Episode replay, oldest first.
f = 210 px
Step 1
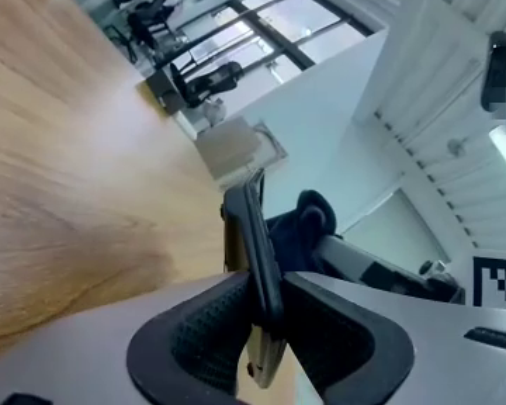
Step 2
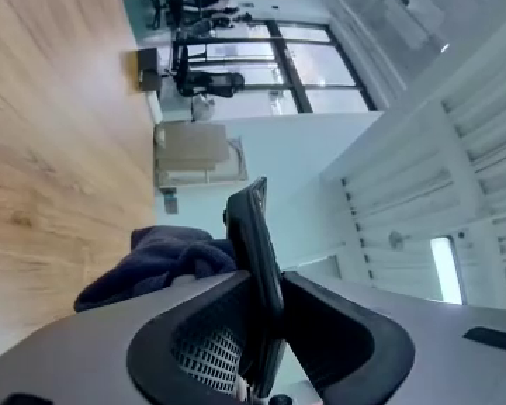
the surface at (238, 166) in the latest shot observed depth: 3.02 m
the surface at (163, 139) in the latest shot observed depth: 2.52 m
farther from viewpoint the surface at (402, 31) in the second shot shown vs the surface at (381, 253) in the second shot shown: the surface at (402, 31) in the second shot shown
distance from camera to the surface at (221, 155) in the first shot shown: 2.79 m
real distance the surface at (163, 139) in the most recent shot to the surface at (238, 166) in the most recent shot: 1.09 m
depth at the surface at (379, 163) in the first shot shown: 2.69 m
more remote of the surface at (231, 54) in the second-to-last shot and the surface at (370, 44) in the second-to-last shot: the surface at (231, 54) in the second-to-last shot
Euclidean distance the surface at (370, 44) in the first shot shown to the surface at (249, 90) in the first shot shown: 2.41 m
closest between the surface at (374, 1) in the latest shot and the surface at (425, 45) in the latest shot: the surface at (425, 45) in the latest shot
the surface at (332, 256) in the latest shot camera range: 3.06 m
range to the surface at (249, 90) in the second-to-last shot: 3.47 m
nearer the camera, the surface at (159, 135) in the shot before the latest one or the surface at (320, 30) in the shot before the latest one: the surface at (159, 135) in the shot before the latest one
